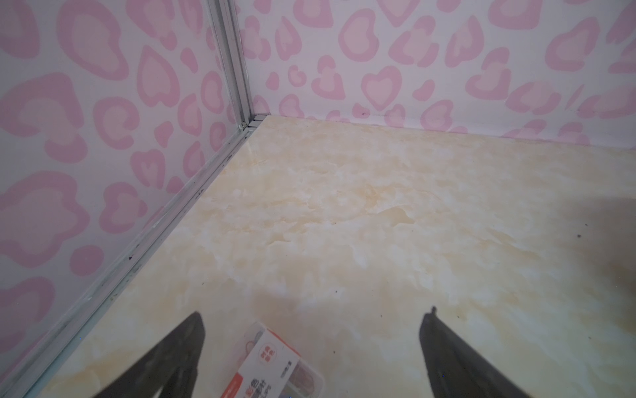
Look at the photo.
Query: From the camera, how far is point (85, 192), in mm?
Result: Close to 255 mm.
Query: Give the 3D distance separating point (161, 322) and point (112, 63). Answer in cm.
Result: roughly 28.0 cm
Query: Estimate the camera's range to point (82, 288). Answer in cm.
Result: 26.4 cm.
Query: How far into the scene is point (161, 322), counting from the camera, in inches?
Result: Looks like 7.8 in.
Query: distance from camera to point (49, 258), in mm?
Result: About 232 mm from the camera.
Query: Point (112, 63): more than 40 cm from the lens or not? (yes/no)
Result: no
